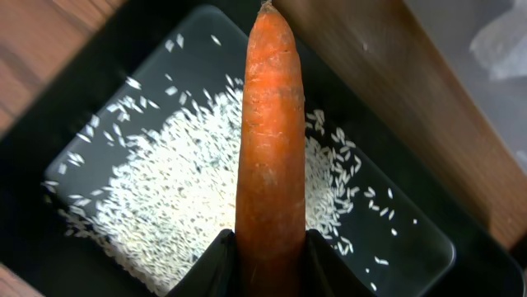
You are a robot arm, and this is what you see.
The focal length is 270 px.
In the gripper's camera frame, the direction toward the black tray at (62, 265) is down.
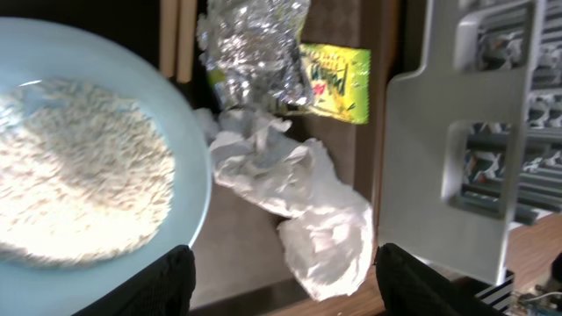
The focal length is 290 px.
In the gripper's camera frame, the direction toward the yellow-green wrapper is up.
